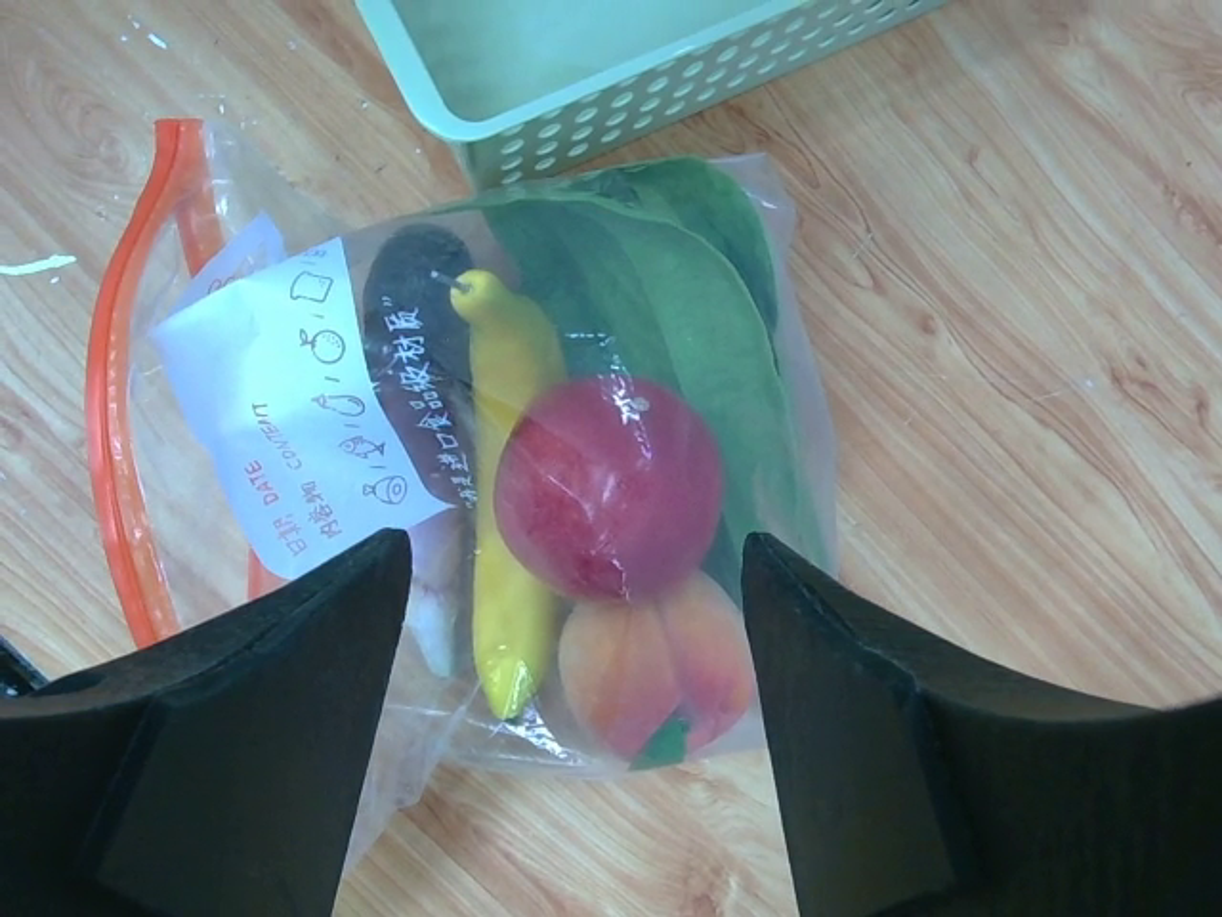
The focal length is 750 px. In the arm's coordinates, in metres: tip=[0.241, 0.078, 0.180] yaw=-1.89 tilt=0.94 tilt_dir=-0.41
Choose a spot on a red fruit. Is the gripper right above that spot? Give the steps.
Red fruit: pixel (608, 476)
Going straight down, the gripper lands at: (552, 534)
Error right in the image ≈ 0.016 m
Error up in the image ≈ 0.017 m
Image right, in the arm's axes = (cos(yaw), sin(yaw)) = (cos(-1.89), sin(-1.89)) = (-0.314, -0.949)
Image up, in the arm's axes = (-sin(yaw), cos(yaw)) = (0.949, -0.314)
Move = error right · image right + error up · image up = 0.016 · (-0.314, -0.949) + 0.017 · (0.949, -0.314) = (0.011, -0.021) m
New position = tip + move = (0.241, 0.078) + (0.011, -0.021) = (0.252, 0.057) m
Distance to move = √(0.011² + (-0.021)²) = 0.024 m
Lined up (within 0.02 m)? 0.024 ≥ 0.02, so no
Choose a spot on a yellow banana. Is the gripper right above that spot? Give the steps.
Yellow banana: pixel (516, 344)
Going straight down, the gripper lands at: (552, 534)
Error right in the image ≈ -0.011 m
Error up in the image ≈ 0.059 m
Image right, in the arm's axes = (cos(yaw), sin(yaw)) = (cos(-1.89), sin(-1.89)) = (-0.314, -0.949)
Image up, in the arm's axes = (-sin(yaw), cos(yaw)) = (0.949, -0.314)
Move = error right · image right + error up · image up = -0.011 · (-0.314, -0.949) + 0.059 · (0.949, -0.314) = (0.059, -0.008) m
New position = tip + move = (0.241, 0.078) + (0.059, -0.008) = (0.300, 0.070) m
Distance to move = √(0.059² + (-0.008)²) = 0.060 m
Lined up (within 0.02 m)? 0.060 ≥ 0.02, so no
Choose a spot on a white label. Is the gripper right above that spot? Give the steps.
White label: pixel (264, 362)
Going straight down, the gripper lands at: (552, 534)
Error right in the image ≈ -0.078 m
Error up in the image ≈ 0.046 m
Image right, in the arm's axes = (cos(yaw), sin(yaw)) = (cos(-1.89), sin(-1.89)) = (-0.314, -0.949)
Image up, in the arm's axes = (-sin(yaw), cos(yaw)) = (0.949, -0.314)
Move = error right · image right + error up · image up = -0.078 · (-0.314, -0.949) + 0.046 · (0.949, -0.314) = (0.068, 0.060) m
New position = tip + move = (0.241, 0.078) + (0.068, 0.060) = (0.309, 0.138) m
Distance to move = √(0.068² + 0.060²) = 0.091 m
Lined up (within 0.02 m)? 0.091 ≥ 0.02, so no
